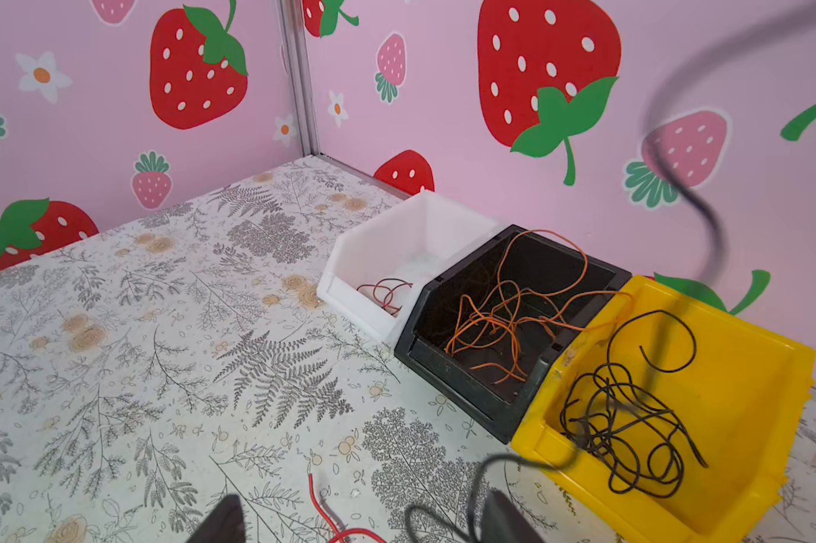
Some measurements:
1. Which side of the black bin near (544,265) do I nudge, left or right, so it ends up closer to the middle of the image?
right
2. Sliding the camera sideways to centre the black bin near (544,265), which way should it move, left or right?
right
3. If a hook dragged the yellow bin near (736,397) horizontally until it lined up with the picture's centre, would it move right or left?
left
